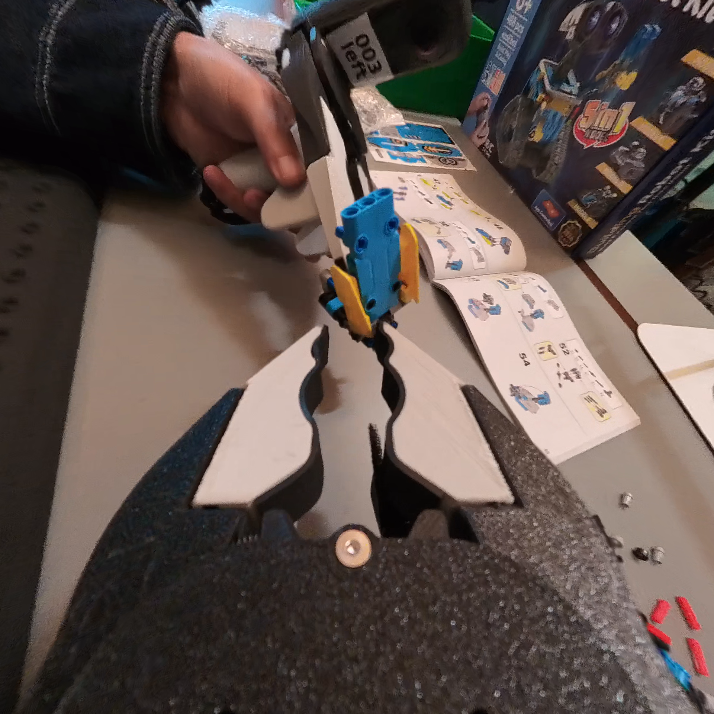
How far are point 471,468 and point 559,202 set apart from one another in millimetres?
449

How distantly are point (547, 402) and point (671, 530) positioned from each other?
11.7 centimetres

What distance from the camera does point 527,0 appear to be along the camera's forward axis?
371 mm

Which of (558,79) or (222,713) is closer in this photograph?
(222,713)

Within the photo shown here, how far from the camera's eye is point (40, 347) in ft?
0.540

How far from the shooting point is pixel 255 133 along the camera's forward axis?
175mm

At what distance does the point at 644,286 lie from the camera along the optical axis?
392mm

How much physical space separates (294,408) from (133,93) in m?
0.244

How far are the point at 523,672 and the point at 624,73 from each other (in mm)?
476

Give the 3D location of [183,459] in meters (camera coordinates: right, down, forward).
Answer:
(-0.041, 0.024, 0.072)

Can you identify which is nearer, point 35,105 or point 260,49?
point 35,105

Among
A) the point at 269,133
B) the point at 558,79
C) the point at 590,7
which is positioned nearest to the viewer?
the point at 269,133

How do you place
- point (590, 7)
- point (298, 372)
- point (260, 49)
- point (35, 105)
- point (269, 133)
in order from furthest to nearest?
point (260, 49) > point (590, 7) > point (35, 105) > point (269, 133) > point (298, 372)

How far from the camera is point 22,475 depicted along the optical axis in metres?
0.138

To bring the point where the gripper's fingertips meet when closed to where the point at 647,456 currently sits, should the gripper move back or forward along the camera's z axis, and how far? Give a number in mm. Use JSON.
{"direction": "forward", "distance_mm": 96}

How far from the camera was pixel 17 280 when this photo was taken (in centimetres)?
17.6

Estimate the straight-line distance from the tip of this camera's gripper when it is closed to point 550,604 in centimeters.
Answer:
12.3

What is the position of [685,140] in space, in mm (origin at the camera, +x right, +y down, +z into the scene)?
(291, -192, 266)

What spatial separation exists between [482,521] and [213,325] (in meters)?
0.209

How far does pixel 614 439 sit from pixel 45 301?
0.418 m

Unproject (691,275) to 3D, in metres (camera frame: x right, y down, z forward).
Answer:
(1.839, -0.451, 1.648)

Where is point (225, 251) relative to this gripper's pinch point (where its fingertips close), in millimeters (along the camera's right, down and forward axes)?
(-110, -74, 101)

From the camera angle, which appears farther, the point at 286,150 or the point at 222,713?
the point at 286,150

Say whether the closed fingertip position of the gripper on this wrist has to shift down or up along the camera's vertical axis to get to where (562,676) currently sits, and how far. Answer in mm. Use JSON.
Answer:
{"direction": "down", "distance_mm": 56}

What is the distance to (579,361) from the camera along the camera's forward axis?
0.284m

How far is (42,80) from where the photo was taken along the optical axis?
0.188m

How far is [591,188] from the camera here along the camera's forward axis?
343 millimetres
